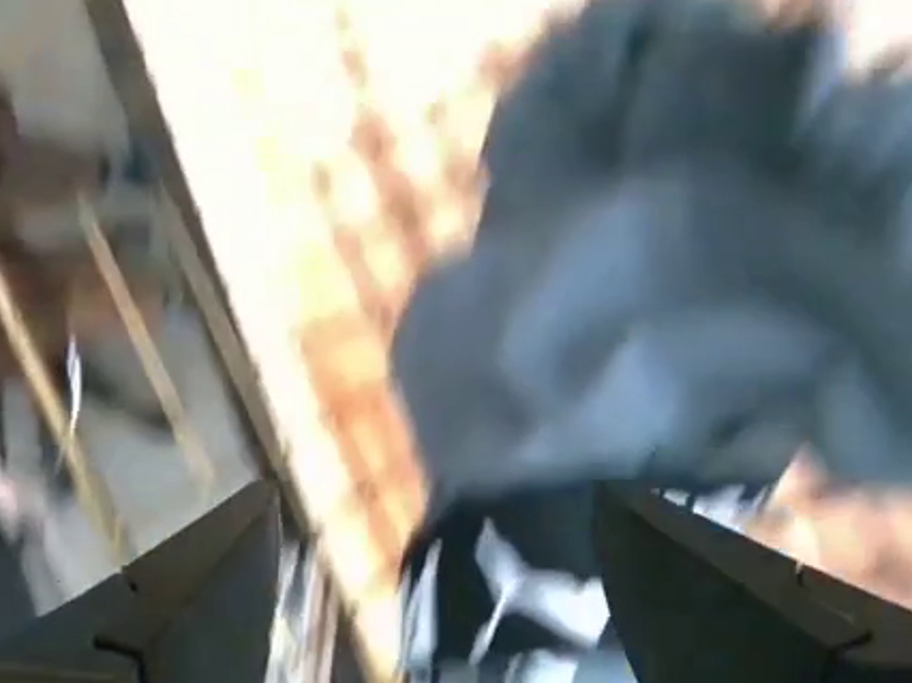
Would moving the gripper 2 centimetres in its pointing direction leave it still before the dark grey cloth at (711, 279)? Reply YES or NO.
YES

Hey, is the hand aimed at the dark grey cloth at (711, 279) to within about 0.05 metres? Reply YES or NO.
NO

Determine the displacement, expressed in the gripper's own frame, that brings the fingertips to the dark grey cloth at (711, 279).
5.6 centimetres to the right; 2.7 centimetres up; 4.3 centimetres forward

